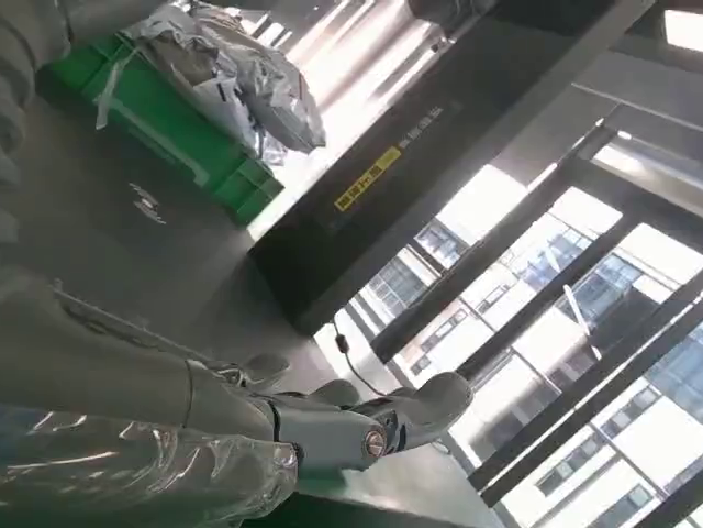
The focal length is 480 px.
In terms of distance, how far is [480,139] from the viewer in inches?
18.30

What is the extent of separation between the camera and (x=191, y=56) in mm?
550

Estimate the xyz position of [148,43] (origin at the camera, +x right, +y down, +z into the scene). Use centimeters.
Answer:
(-23.2, -25.2, 53.7)

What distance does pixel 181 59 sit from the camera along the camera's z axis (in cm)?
54.9

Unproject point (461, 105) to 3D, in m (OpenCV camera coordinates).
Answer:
(0.115, -0.166, 0.498)

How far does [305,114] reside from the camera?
644 mm

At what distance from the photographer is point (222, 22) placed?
0.661 meters

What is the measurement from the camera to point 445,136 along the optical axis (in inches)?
19.29

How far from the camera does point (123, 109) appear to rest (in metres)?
0.542

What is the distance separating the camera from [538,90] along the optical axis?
0.461 meters

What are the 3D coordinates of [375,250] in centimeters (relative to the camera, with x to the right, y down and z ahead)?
(2.3, -1.4, 47.6)

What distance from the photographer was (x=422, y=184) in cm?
47.6

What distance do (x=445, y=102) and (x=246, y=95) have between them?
25.5cm
